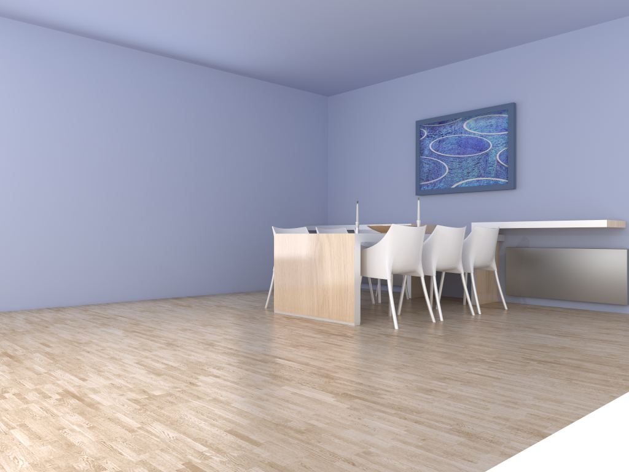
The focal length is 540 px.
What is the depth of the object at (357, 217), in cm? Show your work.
Endpoints: (358, 201), (357, 233)
Physical size: about 32.2 cm
Apparent size = sqrt((358 - 357)^2 + (233 - 201)^2) = 32 px
Depth = focal length * physical size / apparent size = 540 * 32.2 / 32 = 543.4 cm
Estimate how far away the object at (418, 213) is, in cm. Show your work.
Endpoints: (418, 196), (418, 227)
Physical size: about 27.5 cm
Apparent size = 227 - 196 = 31 px
Depth = focal length * physical size / apparent size = 540 * 27.5 / 31 = 479.0 cm
